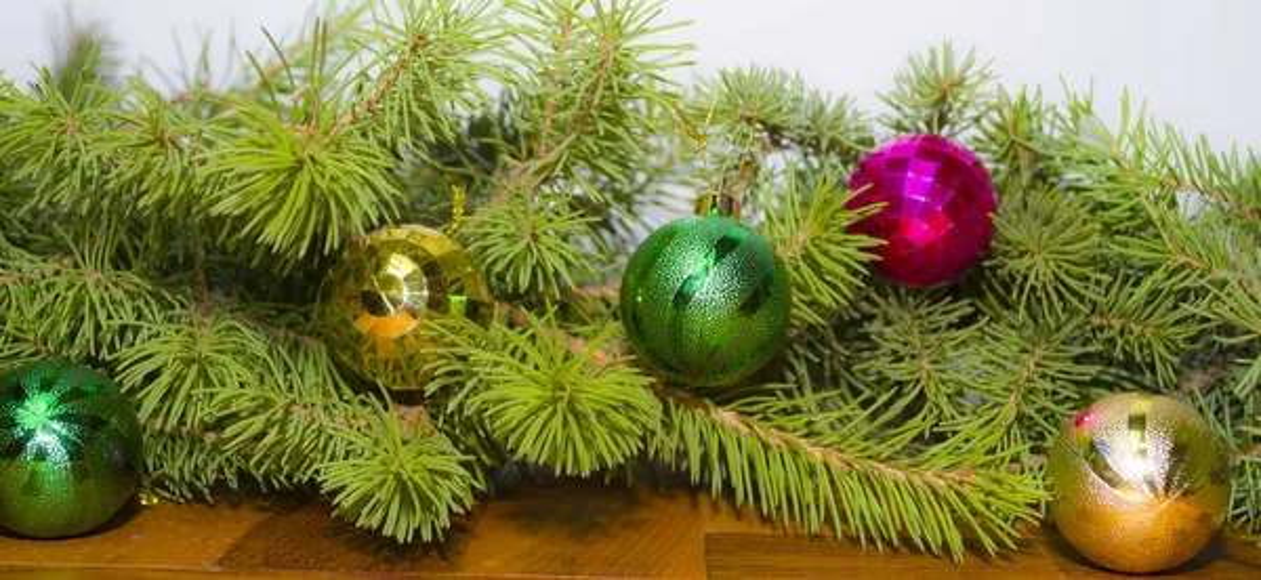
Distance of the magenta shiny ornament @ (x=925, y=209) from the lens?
About 774mm
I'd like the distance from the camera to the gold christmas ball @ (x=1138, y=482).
About 710mm
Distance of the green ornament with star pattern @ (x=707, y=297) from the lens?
About 700mm
